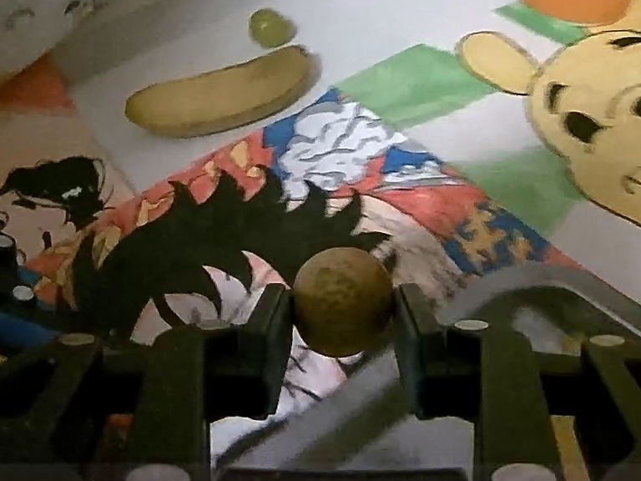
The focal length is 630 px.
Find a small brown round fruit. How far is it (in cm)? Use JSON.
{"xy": [343, 315], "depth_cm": 14.1}
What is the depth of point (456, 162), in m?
0.30
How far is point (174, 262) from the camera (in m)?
0.27
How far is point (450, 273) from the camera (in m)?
0.25
